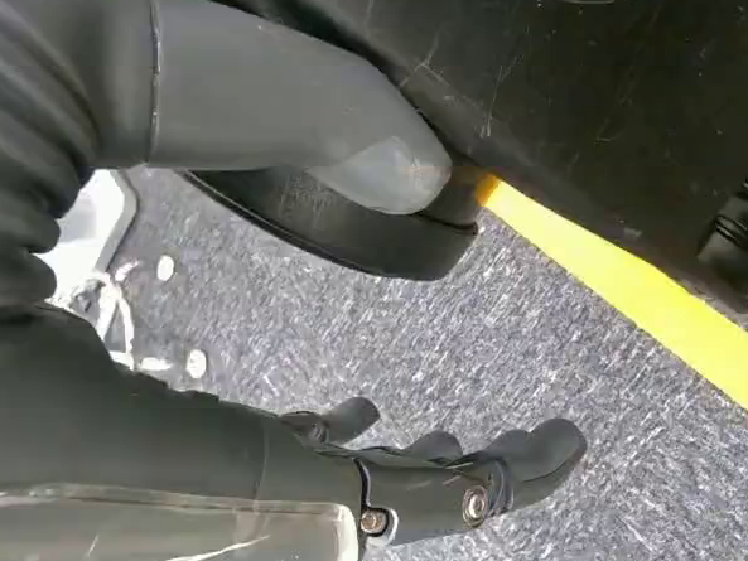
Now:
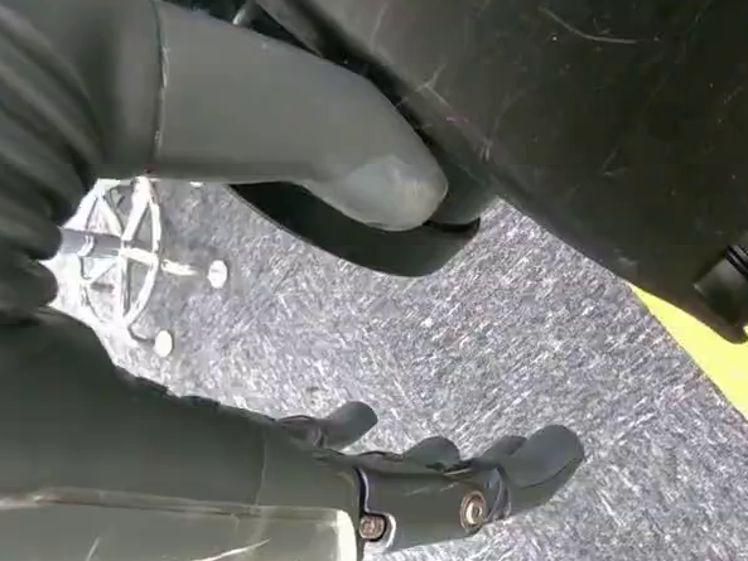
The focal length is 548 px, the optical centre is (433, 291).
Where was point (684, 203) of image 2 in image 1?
[677, 164]
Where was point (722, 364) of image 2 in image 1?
[718, 366]
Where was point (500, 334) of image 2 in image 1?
[494, 375]
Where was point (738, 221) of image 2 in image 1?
[730, 179]
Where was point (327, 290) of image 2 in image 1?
[302, 363]
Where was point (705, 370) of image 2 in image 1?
[703, 373]
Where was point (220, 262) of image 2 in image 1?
[185, 355]
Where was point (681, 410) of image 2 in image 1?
[689, 418]
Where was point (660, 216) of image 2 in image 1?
[657, 179]
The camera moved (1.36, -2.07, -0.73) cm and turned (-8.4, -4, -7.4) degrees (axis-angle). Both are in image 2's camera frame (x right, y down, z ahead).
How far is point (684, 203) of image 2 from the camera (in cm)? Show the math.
Match in image 1: (677, 164)
Lens distortion: small
Without the rotation = (677, 164) rotated by (8.4, 4, 7.4) degrees = (757, 108)
Shift in y = 108 - 203 = -95 px
Pixels from centre = 108 - 291 = -183 px
Depth = (focal length * move down - pixels from centre * move ahead) / shift = (548 * (-2.07) - (-183) * (-0.73)) / (-95) = (-1134.36 - 133.59) / (-95) = -1267.95 / (-95) = 13.3 cm
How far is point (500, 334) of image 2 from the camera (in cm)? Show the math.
Match in image 1: (494, 375)
Lens distortion: small
Without the rotation = (494, 375) rotated by (8.4, 4, 7.4) degrees = (526, 304)
Shift in y = 304 - 334 = -30 px
Pixels from centre = 304 - 291 = 13 px
Depth = (focal length * move down - pixels from centre * move ahead) / shift = (548 * (-2.07) - 13 * (-0.73)) / (-30) = (-1134.36 - (-9.49)) / (-30) = -1124.87 / (-30) = 37.5 cm
